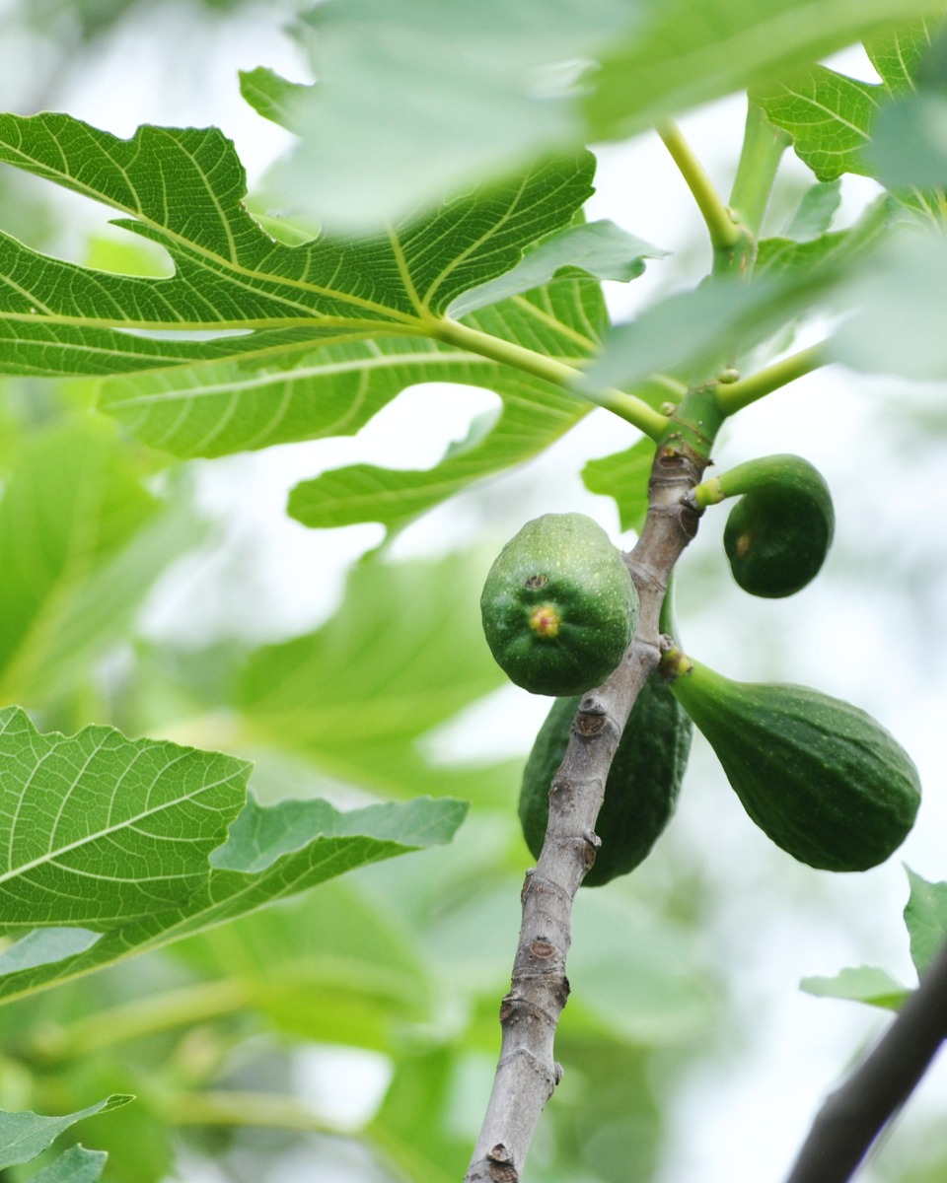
<question>To grasp the unripe fig at (807,768), what opening width is needed? Use mm. Tell me briefly.</question>
<answer>Maybe 33 mm.</answer>
<question>What's the span of the leaf stalk at (552,373) along its longest direction? Use mm. Tell me briefly.</question>
<answer>Roughly 56 mm at its longest.</answer>
<question>The unripe fig at (807,768), length end to end? Use mm. Tell me briefly.</question>
<answer>59 mm end to end.</answer>
<question>How much is the width of the leaf stalk at (552,373)? Use mm. Tell me briefly.</question>
<answer>I'd estimate 5 mm.</answer>
